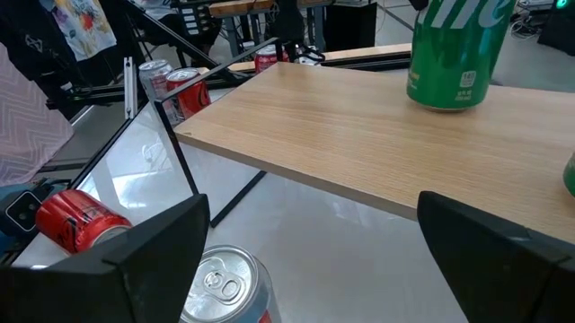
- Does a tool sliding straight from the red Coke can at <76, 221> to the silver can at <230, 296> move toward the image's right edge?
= yes
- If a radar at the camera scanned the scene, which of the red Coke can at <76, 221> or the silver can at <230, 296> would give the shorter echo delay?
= the silver can
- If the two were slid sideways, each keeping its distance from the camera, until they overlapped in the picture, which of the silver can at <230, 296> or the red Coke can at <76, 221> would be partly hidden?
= the red Coke can
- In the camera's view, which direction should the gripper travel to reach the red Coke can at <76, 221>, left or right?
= left
